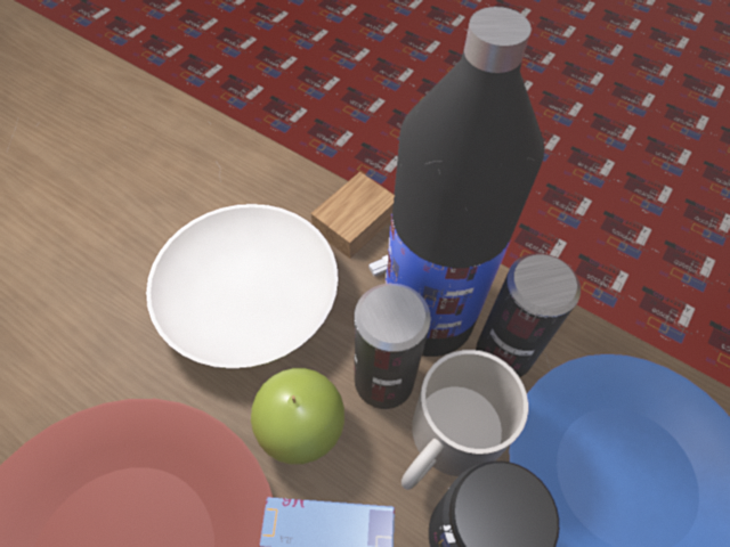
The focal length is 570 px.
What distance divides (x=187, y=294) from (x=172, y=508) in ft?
0.622

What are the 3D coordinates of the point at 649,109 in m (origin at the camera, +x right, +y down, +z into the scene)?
(0.857, -0.493, 1.721)

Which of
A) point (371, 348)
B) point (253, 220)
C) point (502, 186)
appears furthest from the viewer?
point (253, 220)

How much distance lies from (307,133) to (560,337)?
49.28 inches

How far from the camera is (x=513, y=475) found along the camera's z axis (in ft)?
1.192

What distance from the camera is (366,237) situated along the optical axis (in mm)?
578

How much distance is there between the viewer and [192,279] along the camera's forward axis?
1.800ft

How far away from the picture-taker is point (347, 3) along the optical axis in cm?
196.5

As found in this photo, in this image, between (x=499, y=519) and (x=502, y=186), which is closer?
(x=502, y=186)

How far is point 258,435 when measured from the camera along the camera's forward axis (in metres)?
0.436

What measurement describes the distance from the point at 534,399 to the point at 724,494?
0.162m

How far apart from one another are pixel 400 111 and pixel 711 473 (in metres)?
1.404

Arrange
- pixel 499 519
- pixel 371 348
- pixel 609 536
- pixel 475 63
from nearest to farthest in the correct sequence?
pixel 475 63
pixel 499 519
pixel 371 348
pixel 609 536

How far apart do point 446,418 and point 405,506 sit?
8.0cm

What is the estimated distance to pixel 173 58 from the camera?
1.804m

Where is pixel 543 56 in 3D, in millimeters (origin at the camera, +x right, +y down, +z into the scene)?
(575, -700, 1840)

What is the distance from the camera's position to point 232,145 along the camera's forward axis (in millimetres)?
655

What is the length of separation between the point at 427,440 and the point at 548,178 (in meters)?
1.284

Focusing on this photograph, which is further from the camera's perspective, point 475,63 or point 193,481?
point 193,481

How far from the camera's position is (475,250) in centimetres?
37.3

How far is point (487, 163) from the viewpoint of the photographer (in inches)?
12.40

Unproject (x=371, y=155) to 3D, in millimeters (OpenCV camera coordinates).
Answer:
(18, -332, 1606)
